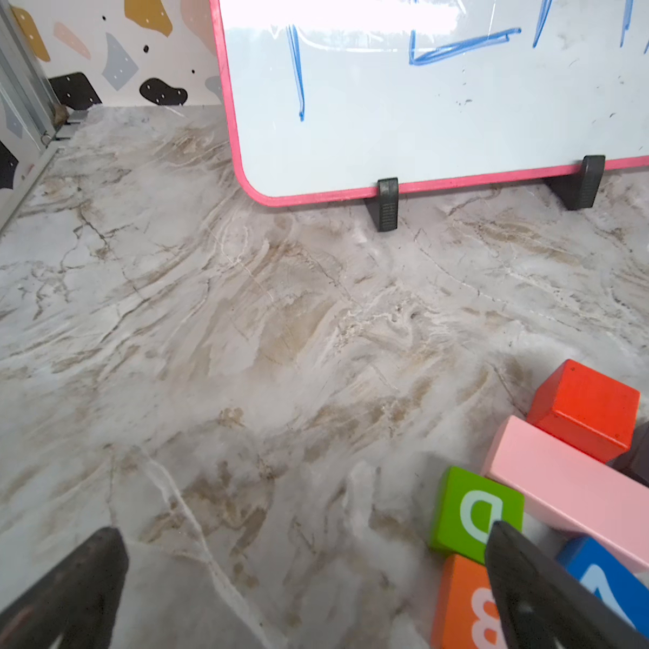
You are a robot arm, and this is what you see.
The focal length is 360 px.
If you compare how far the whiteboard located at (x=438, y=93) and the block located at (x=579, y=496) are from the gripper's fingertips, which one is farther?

the whiteboard

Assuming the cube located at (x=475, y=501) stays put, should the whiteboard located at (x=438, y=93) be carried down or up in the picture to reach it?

down

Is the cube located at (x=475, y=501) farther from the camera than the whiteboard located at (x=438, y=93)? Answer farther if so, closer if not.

closer

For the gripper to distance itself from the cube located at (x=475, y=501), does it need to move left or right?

left

